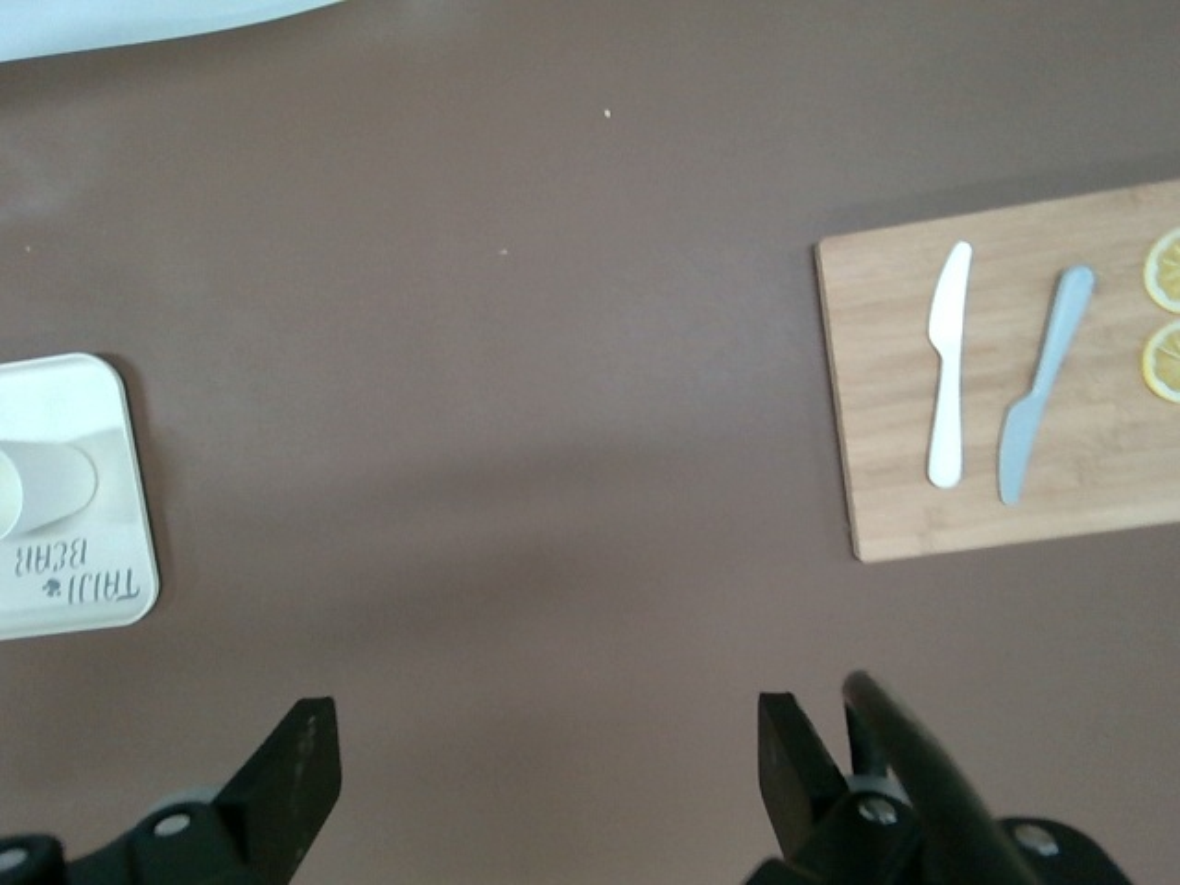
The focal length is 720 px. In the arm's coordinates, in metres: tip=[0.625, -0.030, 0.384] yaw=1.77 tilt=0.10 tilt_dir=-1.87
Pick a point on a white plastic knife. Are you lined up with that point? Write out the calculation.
White plastic knife: at (944, 461)
Going straight down, the gripper lands at: (621, 490)
Offset right in the picture ≈ 0.233 m
Offset up in the picture ≈ 0.021 m
Picture right, in the arm's axes = (cos(yaw), sin(yaw)) = (cos(1.77), sin(1.77)) = (-0.198, 0.980)
Picture up, in the arm's axes = (-sin(yaw), cos(yaw)) = (-0.980, -0.198)
Move = offset right × picture right + offset up × picture up = 0.233 × (-0.198, 0.980) + 0.021 × (-0.980, -0.198) = (-0.067, 0.224) m
Target = tip + move = (0.625, -0.030) + (-0.067, 0.224) = (0.558, 0.194) m
Distance to move = √((-0.067)² + 0.224²) = 0.234 m
Lined up (within 0.02 m)? 0.234 ≥ 0.02, so no
